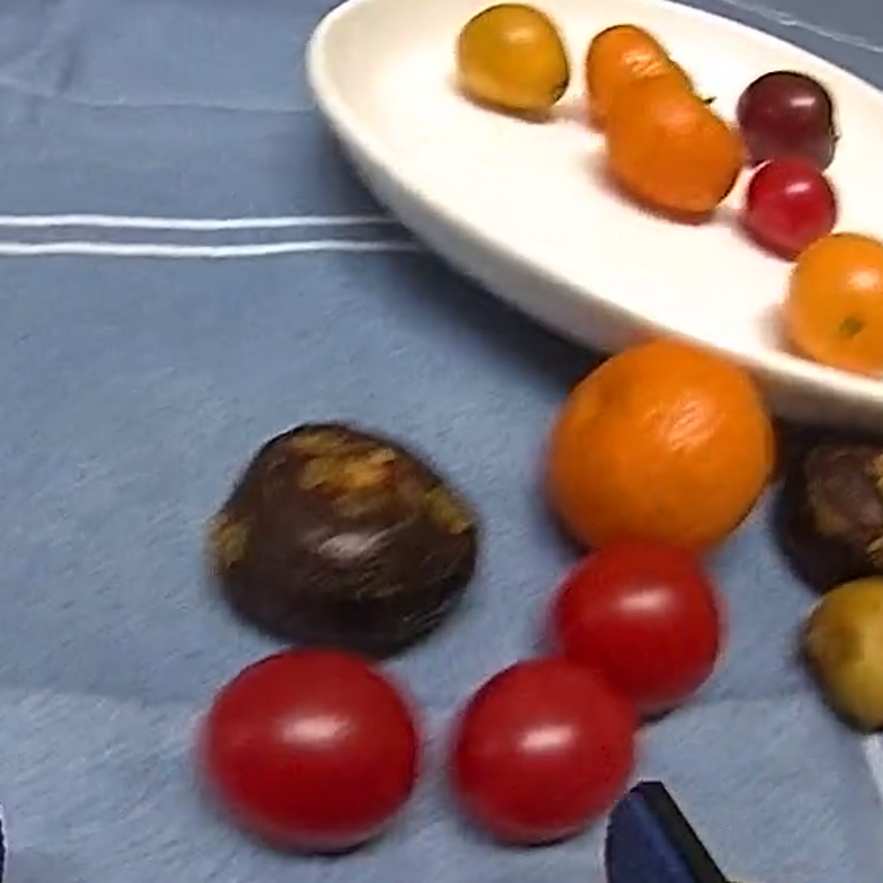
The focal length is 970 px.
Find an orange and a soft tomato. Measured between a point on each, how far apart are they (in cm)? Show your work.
Orange: pixel (660, 450), depth ≈ 16.1 cm
Soft tomato: pixel (311, 748), depth ≈ 13.1 cm
Difference across the image ≈ 7.6 cm
Depth difference = 16.1 − 13.1 = 3.0 cm
Distance = √(difference across the image² + depth difference²) = √(7.6² + 3.0²) = 8.2 cm
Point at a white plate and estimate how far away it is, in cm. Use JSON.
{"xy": [520, 201], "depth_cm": 25.8}
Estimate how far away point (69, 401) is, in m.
0.20
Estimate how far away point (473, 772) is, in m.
0.14
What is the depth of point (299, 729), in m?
0.13
